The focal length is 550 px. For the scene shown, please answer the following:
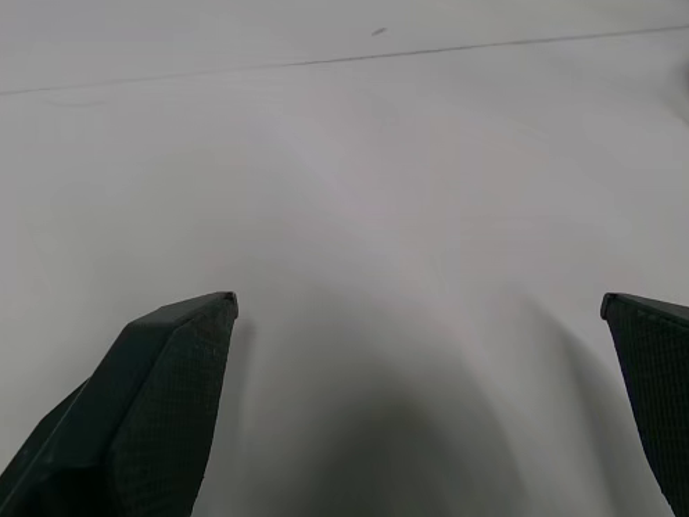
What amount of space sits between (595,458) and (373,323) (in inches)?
2.26

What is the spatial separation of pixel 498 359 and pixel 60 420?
0.305 feet

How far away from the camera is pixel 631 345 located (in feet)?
0.300

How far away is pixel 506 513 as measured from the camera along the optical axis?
10.2cm

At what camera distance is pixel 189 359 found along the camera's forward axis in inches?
3.13

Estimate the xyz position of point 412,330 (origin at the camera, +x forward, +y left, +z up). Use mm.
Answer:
(132, -17, -18)

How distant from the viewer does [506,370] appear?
12.4 cm

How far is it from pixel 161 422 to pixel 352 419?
5.4 centimetres

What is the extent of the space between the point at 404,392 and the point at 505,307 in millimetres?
36

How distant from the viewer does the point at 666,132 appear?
0.713ft

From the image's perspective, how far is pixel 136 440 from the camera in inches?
2.48

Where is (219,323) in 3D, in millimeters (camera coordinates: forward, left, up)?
(95, 21, -11)

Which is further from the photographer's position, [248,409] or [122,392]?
[248,409]

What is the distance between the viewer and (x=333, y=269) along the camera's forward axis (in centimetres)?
14.4

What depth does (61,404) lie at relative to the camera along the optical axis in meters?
0.069

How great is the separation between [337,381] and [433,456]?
0.086 ft

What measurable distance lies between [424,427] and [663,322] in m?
0.053

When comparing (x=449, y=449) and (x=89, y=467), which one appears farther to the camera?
(x=449, y=449)

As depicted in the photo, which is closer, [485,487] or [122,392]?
[122,392]

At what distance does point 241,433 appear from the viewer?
11.1 cm

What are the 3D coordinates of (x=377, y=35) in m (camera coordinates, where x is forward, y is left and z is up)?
(0.243, -0.015, 0.099)
